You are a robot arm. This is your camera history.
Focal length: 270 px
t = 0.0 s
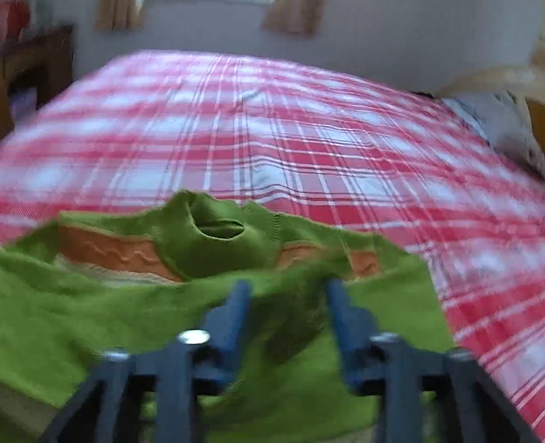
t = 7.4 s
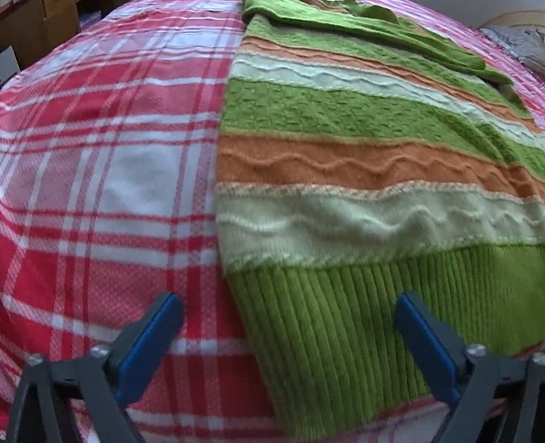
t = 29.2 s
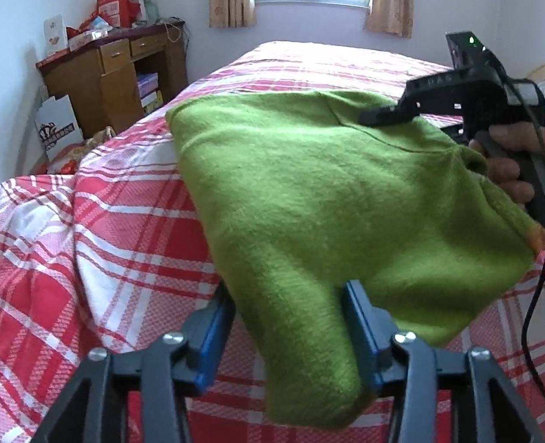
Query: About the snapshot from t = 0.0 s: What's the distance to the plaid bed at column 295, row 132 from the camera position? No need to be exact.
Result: I'd estimate 441 millimetres.
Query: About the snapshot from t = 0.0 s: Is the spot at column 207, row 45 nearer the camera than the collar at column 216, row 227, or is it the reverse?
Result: Pretty sure it's the collar at column 216, row 227.
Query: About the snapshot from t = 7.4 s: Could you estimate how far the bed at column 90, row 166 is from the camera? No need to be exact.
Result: Looks like 119 millimetres.
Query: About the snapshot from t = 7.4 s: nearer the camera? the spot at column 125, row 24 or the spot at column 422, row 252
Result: The spot at column 422, row 252, it seems.
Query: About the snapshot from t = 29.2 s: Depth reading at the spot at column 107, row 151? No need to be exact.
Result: I'd say 267 millimetres.
